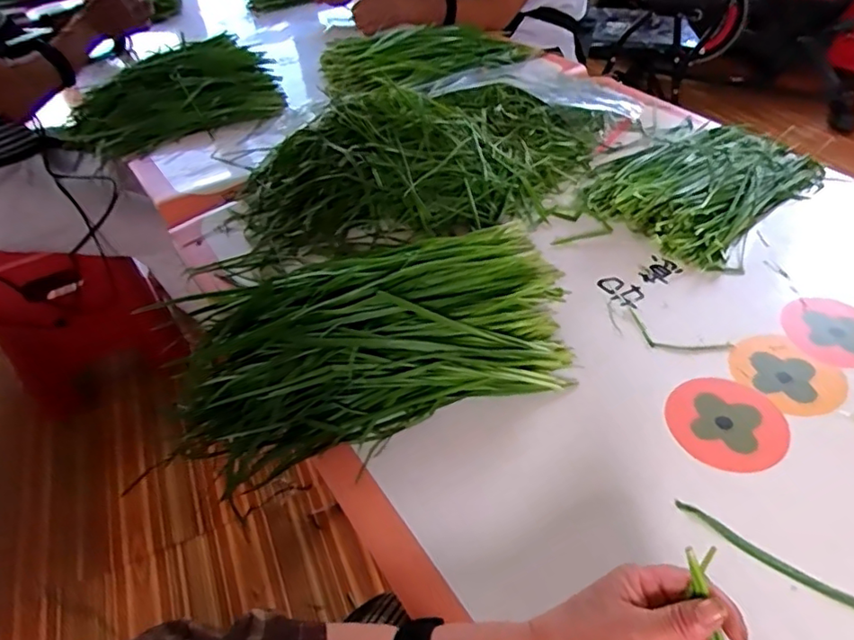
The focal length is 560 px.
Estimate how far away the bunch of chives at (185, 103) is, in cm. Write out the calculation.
Edges: (55, 134), (271, 71)
True size: about 37.1 cm
Size in the image = sqrt((271 - 55)^2 + (134 - 71)^2) = 225 px
Distance = focal length * true size / size in the image = 560 * 37.1 / 225 = 92.3 cm
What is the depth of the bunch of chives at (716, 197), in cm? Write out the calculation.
Edges: (579, 190), (819, 188)
True size: about 31.7 cm
Size in the image = sqrt((819 - 579)^2 + (190 - 188)^2) = 240 px
Distance = focal length * true size / size in the image = 560 * 31.7 / 240 = 74.0 cm
